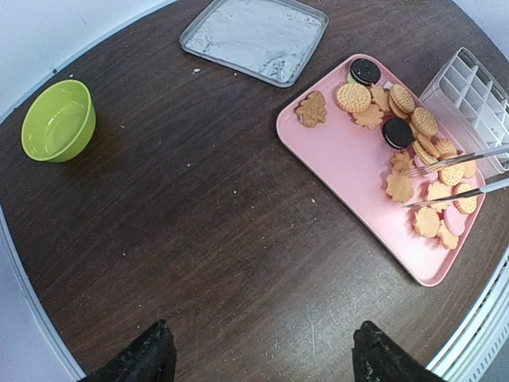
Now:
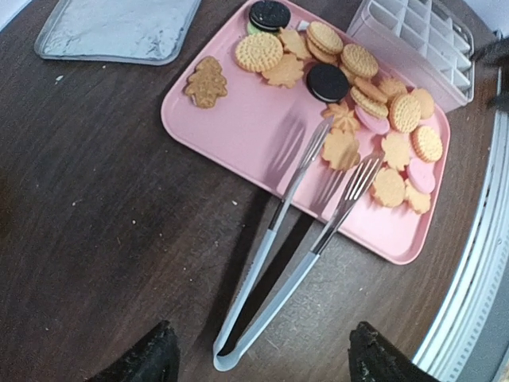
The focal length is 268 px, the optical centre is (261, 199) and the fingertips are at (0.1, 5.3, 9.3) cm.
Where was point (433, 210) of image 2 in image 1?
[459, 251]
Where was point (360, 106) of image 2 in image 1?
[418, 155]
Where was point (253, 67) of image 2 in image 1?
[347, 107]
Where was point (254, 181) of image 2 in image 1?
[331, 189]
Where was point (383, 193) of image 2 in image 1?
[422, 225]
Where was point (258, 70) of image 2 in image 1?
[350, 111]
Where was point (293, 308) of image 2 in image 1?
[333, 294]
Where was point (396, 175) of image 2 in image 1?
[434, 214]
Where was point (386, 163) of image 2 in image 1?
[428, 204]
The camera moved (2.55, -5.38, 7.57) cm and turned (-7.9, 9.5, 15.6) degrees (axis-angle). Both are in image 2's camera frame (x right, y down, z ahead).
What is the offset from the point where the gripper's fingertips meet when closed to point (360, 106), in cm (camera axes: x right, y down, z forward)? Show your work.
In image 1: (418, 155)
Lens distortion: too large to triangulate
Estimated depth: about 25.0 cm
Right of the camera: about 10.1 cm
Down from the camera: about -9.5 cm
Offset = (right, down, depth) - fingertips = (10.1, -9.5, 25.0) - (0.1, 5.3, 9.3) = (10.0, -14.8, 15.7) cm
Between the fingers? no
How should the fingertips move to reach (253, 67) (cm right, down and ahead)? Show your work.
In image 1: (347, 107)
Lens distortion: too large to triangulate
Estimated depth: about 23.8 cm
Right of the camera: about -0.8 cm
Down from the camera: about -12.7 cm
Offset = (right, down, depth) - fingertips = (-0.8, -12.7, 23.8) - (0.1, 5.3, 9.3) = (-0.9, -18.0, 14.5) cm
Between the fingers? no
